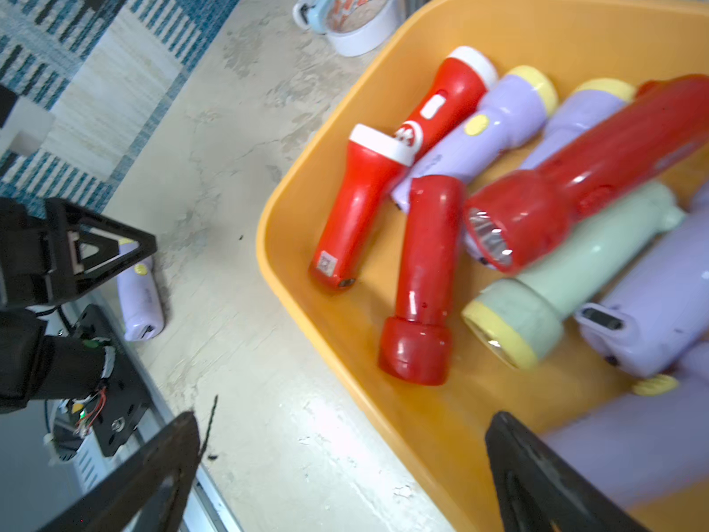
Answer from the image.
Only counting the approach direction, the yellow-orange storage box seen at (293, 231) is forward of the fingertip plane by 6.8 inches.
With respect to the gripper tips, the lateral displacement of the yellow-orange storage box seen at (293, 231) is 1.8 inches to the left.
